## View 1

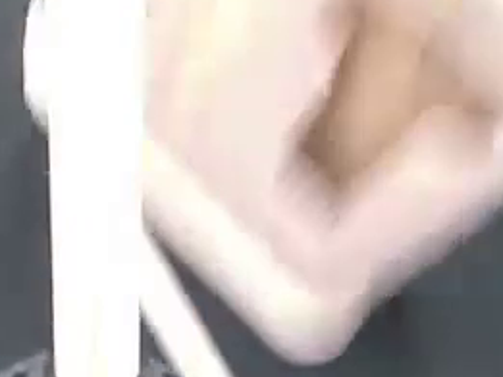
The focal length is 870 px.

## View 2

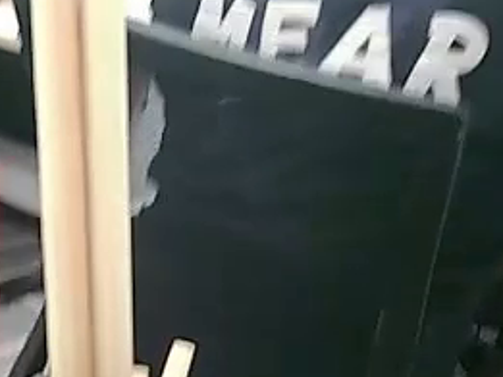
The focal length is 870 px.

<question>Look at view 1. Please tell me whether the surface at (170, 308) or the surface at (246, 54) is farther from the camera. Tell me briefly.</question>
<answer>The surface at (170, 308) sits farther back.</answer>
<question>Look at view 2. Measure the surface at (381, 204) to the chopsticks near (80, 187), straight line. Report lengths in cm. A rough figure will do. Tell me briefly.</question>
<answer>54cm</answer>
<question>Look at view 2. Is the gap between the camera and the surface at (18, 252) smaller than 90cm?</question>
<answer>Nope</answer>
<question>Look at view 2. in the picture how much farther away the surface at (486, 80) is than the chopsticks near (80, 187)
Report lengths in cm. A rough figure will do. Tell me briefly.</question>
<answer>Approximately 56cm.</answer>
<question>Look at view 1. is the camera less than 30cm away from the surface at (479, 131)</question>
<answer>Yep</answer>
